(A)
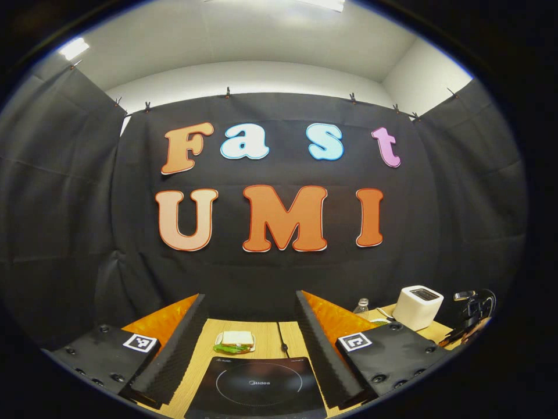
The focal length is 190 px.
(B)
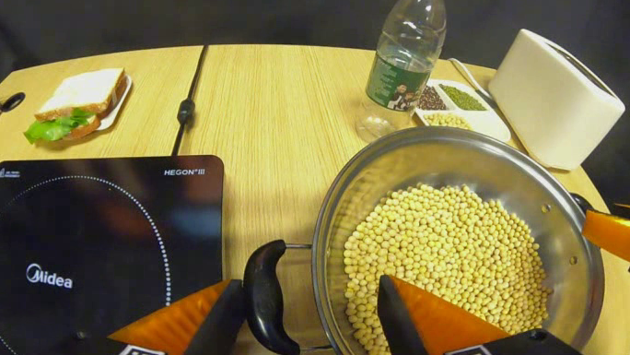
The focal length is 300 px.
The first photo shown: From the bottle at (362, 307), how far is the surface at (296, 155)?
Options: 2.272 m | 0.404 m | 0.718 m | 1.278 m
0.718 m
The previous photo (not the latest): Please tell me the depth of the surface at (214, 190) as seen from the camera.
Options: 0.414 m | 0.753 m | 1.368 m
0.753 m
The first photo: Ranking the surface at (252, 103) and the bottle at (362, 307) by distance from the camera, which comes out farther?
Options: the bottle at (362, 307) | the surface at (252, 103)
the surface at (252, 103)
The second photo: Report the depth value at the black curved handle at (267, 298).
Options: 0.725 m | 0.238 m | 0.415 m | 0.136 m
0.136 m
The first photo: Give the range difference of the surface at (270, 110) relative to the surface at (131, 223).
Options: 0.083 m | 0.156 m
0.156 m
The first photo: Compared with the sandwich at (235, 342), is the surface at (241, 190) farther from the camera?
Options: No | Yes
Yes
